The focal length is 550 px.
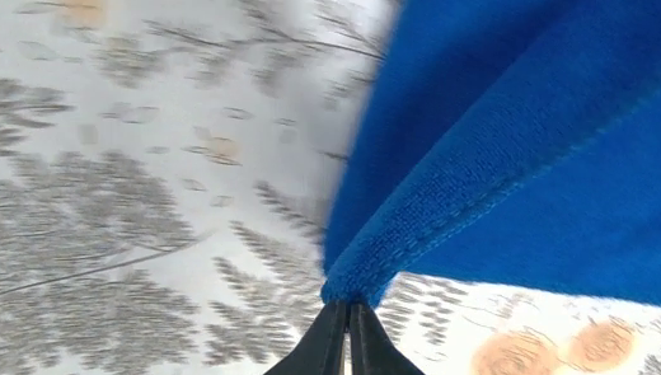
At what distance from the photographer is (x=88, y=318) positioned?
234 mm

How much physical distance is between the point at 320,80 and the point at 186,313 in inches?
4.45

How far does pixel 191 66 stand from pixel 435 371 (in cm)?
16.4

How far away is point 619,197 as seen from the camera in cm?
20.9

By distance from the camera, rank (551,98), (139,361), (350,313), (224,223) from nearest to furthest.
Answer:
(350,313)
(551,98)
(224,223)
(139,361)

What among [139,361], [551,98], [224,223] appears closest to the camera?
[551,98]

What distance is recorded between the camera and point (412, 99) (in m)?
0.198

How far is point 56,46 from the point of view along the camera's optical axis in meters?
0.199

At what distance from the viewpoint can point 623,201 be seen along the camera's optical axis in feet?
0.688

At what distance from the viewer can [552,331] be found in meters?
0.233

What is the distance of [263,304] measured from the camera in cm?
23.0

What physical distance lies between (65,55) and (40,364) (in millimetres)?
136

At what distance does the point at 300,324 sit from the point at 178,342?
0.178 ft

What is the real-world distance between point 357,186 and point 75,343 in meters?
0.143

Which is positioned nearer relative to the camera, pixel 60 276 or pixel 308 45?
pixel 308 45

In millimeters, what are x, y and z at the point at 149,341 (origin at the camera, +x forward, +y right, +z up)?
(237, -79, -67)

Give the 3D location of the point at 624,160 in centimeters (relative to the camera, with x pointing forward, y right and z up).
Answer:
(20.3, 11.2, 1.0)

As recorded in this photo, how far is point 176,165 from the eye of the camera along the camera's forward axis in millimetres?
212

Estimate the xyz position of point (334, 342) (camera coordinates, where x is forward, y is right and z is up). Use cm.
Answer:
(10.7, 0.1, -3.1)

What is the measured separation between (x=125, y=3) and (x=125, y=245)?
91 millimetres

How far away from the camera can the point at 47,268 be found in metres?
0.226

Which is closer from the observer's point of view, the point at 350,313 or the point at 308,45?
the point at 350,313

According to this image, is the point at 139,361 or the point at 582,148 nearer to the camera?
the point at 582,148
